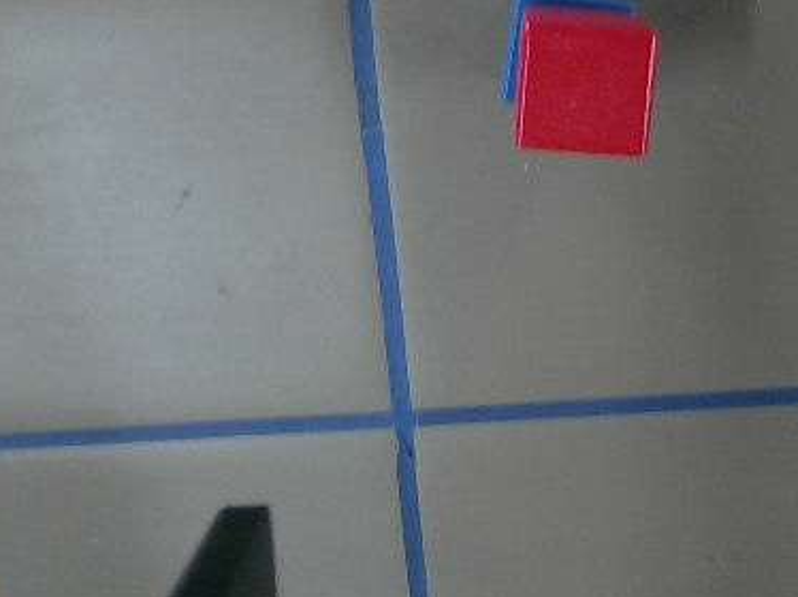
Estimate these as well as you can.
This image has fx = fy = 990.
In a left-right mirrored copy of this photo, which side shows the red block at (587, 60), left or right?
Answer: left
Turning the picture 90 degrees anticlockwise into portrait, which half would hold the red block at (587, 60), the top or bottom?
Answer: top
